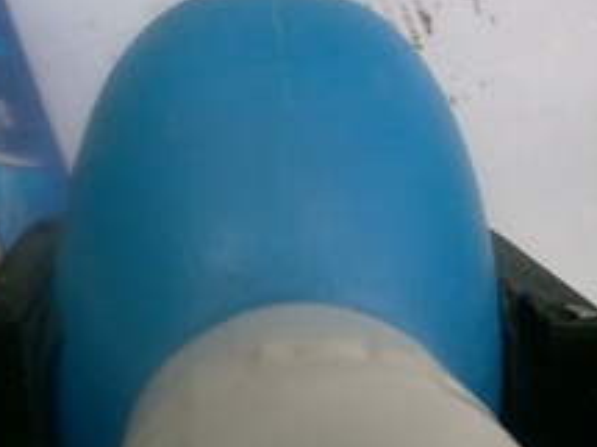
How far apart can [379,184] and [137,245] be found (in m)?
0.03

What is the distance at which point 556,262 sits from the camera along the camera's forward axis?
45.3 centimetres

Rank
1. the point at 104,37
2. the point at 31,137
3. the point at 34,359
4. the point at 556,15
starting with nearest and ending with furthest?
the point at 34,359 < the point at 31,137 < the point at 104,37 < the point at 556,15

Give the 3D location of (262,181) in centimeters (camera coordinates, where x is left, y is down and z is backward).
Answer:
(0.5, -0.5, -7.7)

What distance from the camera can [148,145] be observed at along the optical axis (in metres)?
0.08

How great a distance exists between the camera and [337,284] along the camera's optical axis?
75 millimetres

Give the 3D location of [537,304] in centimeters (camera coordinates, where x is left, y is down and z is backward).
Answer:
(-3.2, 1.1, -8.9)

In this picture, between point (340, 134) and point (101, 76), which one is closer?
point (340, 134)

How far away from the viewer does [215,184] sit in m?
0.08

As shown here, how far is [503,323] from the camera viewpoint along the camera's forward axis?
0.307 feet

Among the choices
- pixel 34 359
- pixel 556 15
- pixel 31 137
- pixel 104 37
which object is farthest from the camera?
pixel 556 15

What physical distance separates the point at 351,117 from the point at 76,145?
1.107 ft

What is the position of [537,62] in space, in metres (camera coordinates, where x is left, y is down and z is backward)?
(-0.155, -0.107, -0.428)

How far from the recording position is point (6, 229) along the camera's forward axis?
9.34 inches

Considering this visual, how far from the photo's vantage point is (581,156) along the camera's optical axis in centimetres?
44.4

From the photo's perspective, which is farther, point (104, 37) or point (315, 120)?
point (104, 37)

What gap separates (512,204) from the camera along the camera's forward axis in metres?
0.44

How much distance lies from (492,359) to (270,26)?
2.21 inches

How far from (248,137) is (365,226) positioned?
1.9cm

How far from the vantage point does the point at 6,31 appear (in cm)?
33.7

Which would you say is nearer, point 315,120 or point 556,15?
point 315,120

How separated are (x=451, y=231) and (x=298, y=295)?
2.7 cm

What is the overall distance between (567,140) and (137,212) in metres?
0.42
